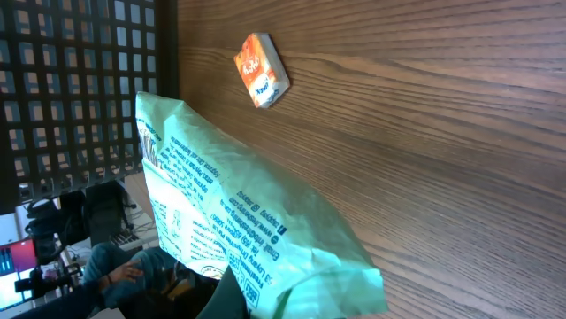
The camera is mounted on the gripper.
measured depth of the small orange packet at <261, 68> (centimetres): 32.5
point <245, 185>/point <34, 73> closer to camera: point <245, 185>
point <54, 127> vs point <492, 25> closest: point <492, 25>
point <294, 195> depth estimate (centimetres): 7.4
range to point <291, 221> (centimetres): 6.8
